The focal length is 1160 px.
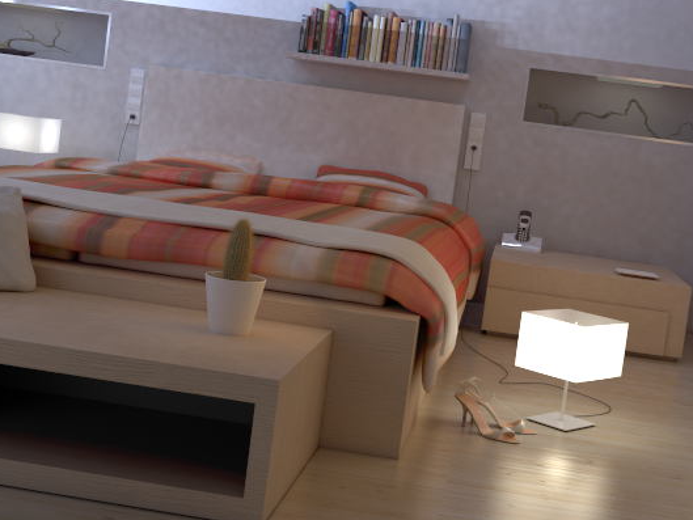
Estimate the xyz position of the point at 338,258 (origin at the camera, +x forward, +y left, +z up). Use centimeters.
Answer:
(309, 2, 0)

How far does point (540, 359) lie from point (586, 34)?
2.74 m

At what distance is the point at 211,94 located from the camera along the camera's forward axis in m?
5.95

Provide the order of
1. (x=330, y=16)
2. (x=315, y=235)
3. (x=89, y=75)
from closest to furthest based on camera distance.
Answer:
1. (x=315, y=235)
2. (x=330, y=16)
3. (x=89, y=75)

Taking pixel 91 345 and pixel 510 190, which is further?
pixel 510 190

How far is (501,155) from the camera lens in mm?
5854

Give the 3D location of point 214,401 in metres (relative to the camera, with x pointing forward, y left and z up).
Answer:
(2.94, 0.33, -0.35)

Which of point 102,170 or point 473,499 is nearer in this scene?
point 473,499

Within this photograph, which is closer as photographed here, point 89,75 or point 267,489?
point 267,489

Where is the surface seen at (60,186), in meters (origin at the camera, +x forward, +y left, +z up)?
(3.75, 0.91, 0.24)

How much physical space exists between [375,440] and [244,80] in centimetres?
330

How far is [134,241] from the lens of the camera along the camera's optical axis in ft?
10.2

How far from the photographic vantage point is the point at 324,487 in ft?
8.80

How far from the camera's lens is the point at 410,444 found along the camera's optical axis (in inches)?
123

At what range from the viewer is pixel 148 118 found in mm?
6013

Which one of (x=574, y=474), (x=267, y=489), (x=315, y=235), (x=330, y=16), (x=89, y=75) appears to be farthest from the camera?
(x=89, y=75)

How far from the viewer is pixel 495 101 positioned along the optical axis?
230 inches

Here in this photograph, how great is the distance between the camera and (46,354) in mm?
2409

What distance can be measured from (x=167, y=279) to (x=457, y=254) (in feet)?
4.55

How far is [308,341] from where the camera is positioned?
9.12ft

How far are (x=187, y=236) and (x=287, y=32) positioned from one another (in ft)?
9.92

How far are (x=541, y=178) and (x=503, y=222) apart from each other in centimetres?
29

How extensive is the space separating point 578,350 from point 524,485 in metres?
0.62
